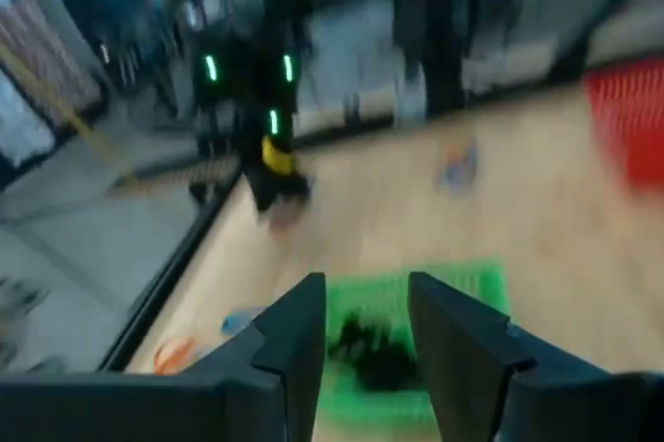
What forward distance along the approach axis separates the fingertips from the green basket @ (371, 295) in millimeters? A rough figure will do.
Answer:
200
How much should the hand move up or down, in its own frame, to line up with the green basket in millimeters? A rough figure will do.
Answer:
down 115
